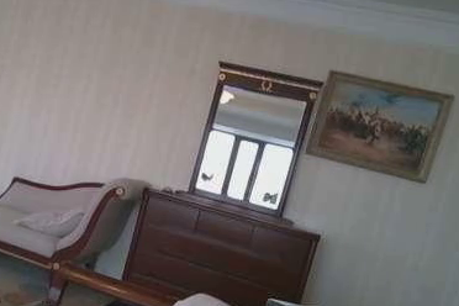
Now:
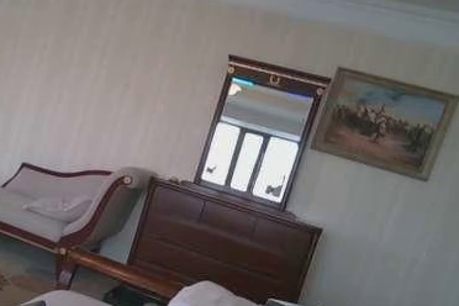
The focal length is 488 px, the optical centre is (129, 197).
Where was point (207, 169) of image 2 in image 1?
[202, 178]
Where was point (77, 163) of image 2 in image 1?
[69, 176]
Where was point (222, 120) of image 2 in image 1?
[216, 128]
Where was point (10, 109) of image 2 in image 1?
[0, 123]
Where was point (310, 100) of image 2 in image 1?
[303, 105]
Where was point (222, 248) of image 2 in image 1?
[219, 258]
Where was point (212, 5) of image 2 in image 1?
[201, 13]
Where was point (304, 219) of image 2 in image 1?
[301, 225]
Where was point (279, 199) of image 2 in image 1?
[276, 206]
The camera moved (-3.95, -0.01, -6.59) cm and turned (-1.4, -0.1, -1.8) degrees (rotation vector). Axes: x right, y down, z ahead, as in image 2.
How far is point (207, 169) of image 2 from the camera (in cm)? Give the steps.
Match in image 1: (202, 178)
Lens distortion: small
Corrected for the turn = (202, 178) rotated by (1.4, 0.1, 1.8) degrees = (204, 168)
Disparity in x = 204 - 207 = -3 px, too small to triangulate
Depth by eye ≈ 366.5 cm
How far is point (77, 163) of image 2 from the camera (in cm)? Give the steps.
Match in image 1: (69, 176)
Lens distortion: small
Corrected for the turn = (69, 176) rotated by (1.4, 0.1, 1.8) degrees = (71, 162)
Disparity in x = 71 - 77 = -6 px, too small to triangulate
Depth by eye ≈ 393.1 cm
